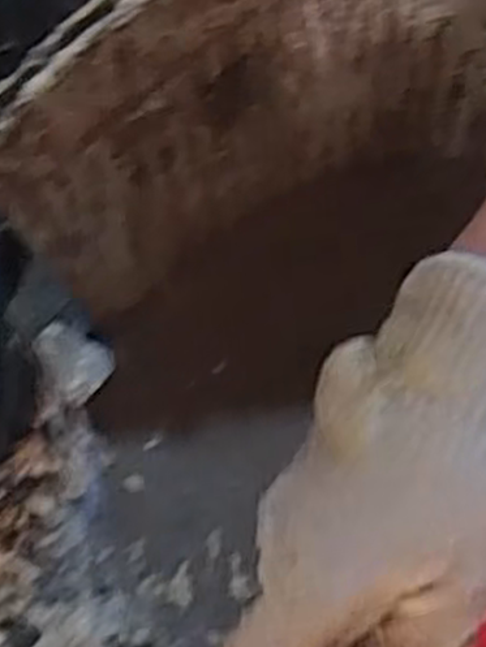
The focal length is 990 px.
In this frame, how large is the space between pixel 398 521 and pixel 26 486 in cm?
55.3

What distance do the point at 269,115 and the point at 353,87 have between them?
0.476ft

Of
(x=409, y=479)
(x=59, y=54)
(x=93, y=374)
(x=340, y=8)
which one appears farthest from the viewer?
(x=340, y=8)

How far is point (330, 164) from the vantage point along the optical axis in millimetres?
1527

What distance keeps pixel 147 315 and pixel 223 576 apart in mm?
378

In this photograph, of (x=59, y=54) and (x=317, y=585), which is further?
(x=59, y=54)

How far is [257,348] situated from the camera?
1563 millimetres

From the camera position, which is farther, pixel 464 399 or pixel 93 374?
pixel 93 374

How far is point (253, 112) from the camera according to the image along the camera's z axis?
4.160ft

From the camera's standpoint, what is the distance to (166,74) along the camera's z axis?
101.0 centimetres

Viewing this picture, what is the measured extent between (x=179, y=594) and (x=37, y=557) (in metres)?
0.615

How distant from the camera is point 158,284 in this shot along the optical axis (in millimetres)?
1523

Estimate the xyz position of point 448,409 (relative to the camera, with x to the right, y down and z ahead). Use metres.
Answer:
(0.059, 0.024, 0.288)

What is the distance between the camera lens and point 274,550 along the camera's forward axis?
0.303m

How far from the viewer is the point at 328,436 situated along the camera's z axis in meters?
0.305

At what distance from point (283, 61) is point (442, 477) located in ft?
3.192

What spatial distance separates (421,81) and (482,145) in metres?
0.193

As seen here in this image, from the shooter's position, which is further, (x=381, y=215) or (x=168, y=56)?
(x=381, y=215)

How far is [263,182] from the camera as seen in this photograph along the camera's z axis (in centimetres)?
149.6

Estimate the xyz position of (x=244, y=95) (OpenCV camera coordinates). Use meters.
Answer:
(0.000, -0.280, 1.211)

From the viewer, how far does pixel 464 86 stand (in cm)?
135.9

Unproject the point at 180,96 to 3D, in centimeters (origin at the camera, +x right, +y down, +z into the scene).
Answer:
(-7.0, -24.7, 107.8)

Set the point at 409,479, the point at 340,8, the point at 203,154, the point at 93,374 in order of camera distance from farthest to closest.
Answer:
the point at 203,154
the point at 340,8
the point at 93,374
the point at 409,479
